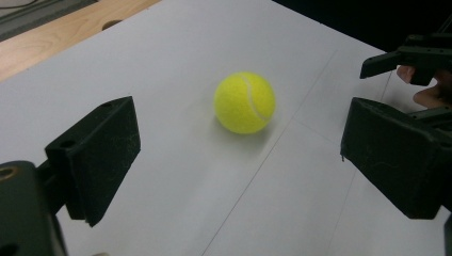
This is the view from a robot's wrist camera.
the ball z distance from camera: 22.4 centimeters
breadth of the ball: 6.2 centimeters
